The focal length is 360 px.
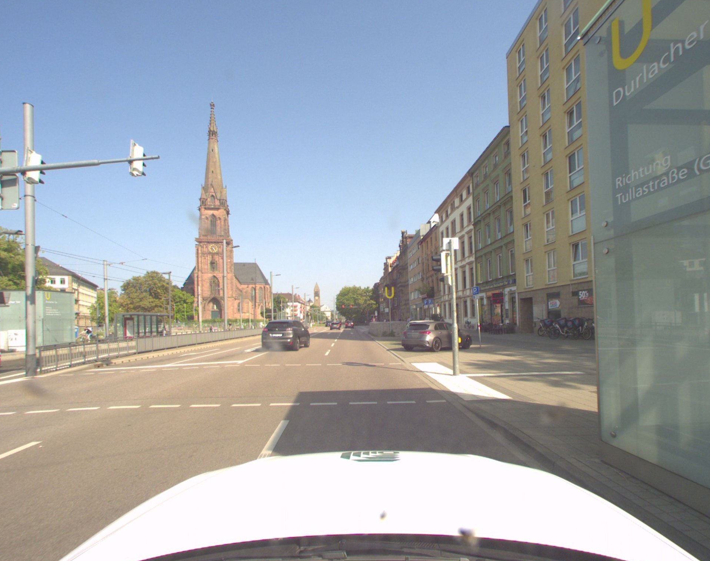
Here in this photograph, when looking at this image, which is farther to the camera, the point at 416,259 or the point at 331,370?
the point at 416,259

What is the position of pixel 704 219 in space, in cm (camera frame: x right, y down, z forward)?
(241, -41, 245)

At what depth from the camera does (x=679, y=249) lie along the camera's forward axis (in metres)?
2.61

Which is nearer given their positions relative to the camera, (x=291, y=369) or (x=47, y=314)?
(x=291, y=369)

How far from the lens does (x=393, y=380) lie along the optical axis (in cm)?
860

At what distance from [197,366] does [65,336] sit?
2227 cm

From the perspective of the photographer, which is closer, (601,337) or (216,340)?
(601,337)

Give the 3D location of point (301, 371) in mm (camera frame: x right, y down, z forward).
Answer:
(-1567, 2670, 10420)

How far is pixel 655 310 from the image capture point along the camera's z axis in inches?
110

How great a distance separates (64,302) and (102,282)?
4255 millimetres

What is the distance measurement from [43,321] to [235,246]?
14476 mm

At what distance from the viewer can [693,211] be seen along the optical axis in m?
2.50

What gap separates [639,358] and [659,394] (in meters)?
0.32

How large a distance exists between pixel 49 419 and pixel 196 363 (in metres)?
8.09

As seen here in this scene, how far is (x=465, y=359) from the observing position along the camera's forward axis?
1305 cm

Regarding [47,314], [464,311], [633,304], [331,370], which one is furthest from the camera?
[464,311]

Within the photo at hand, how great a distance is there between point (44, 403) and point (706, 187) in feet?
33.6

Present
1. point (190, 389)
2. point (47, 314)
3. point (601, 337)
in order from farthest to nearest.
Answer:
point (47, 314)
point (190, 389)
point (601, 337)

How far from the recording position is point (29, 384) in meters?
10.1

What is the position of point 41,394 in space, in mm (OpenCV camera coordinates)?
(-7157, 2596, 8234)

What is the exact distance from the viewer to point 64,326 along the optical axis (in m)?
28.1

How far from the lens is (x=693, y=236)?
2500 millimetres

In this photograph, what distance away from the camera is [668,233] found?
2.68 meters
